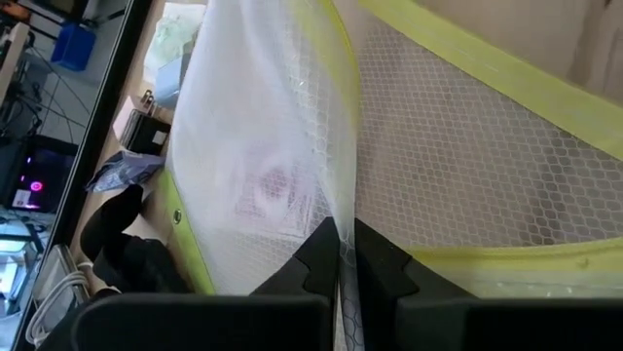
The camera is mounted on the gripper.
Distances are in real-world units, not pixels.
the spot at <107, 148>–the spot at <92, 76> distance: 3648 mm
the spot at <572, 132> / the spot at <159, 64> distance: 406 mm
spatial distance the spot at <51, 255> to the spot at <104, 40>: 3852 mm
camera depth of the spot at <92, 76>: 3266 mm
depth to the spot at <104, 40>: 3339 mm
